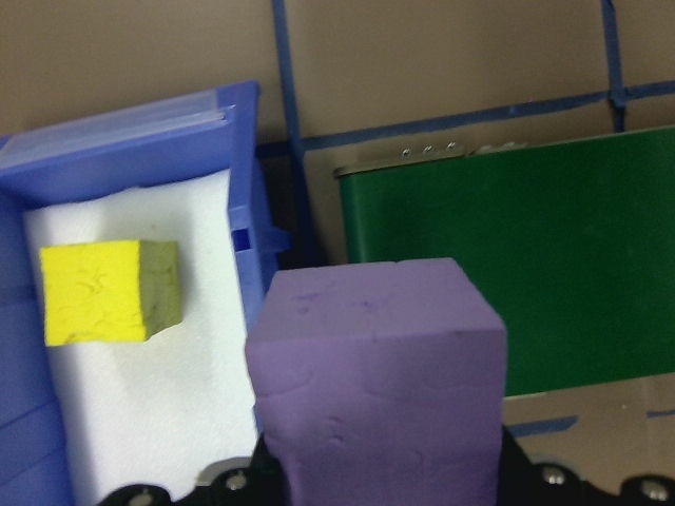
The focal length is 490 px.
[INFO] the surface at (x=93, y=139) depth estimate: 0.32 m
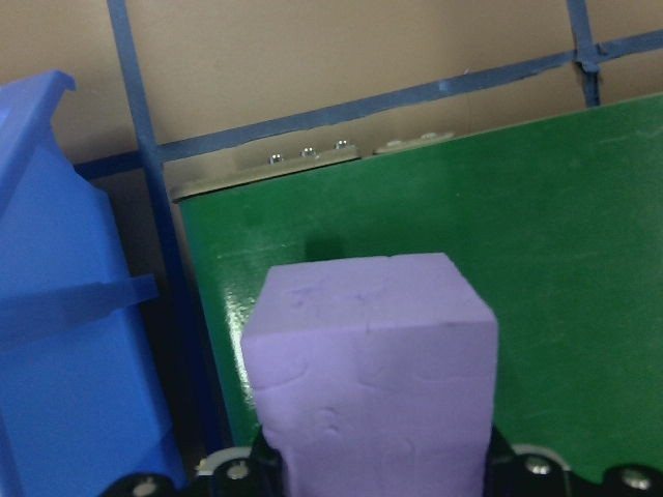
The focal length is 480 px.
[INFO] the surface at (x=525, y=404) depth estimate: 0.19 m
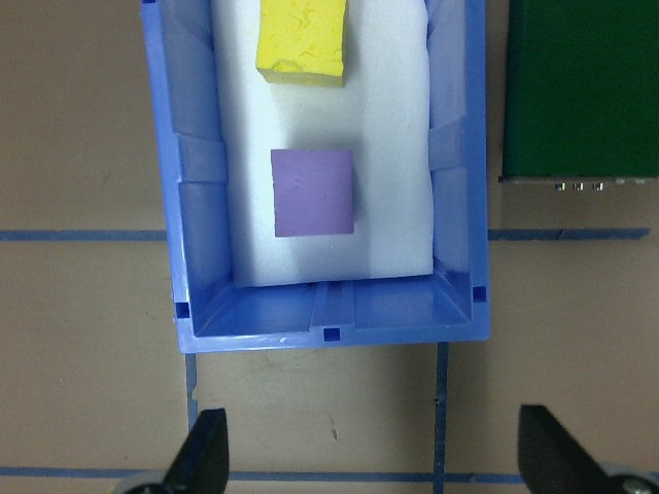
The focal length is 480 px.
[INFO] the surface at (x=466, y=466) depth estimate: 0.47 m
